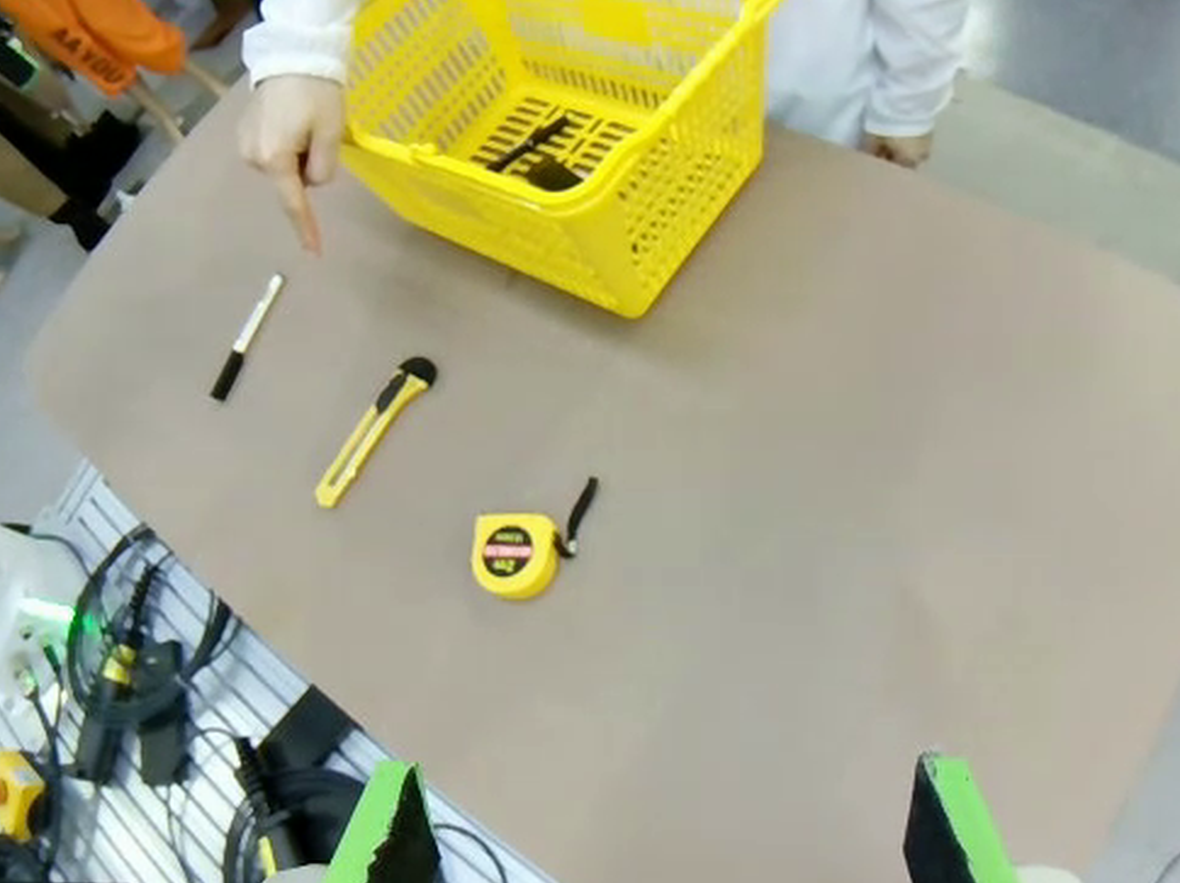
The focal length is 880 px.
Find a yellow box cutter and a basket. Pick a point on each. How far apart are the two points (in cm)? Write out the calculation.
Yellow box cutter: at (414, 373), depth ~ 69.5 cm
Basket: at (555, 88), depth ~ 77.6 cm
Gap across the image ~ 30.8 cm
Depth gap = 77.6 - 69.5 = 8.1 cm
Distance = sqrt(gap across the image**2 + depth gap**2) = sqrt(30.8**2 + 8.1**2) = 31.8 cm
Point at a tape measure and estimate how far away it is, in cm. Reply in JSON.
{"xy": [519, 548], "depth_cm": 60.3}
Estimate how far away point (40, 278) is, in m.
2.435
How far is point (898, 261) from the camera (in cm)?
64.4
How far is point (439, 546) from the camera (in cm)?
64.4
